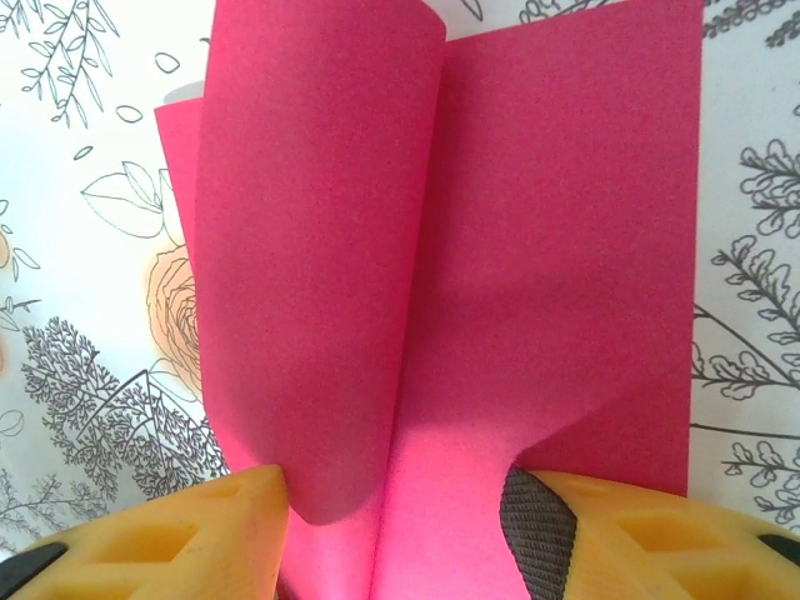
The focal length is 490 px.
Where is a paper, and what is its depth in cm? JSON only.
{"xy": [563, 165], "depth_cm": 7.0}
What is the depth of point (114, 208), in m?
0.111
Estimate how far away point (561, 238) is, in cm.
7.2
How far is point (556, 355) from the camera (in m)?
0.078
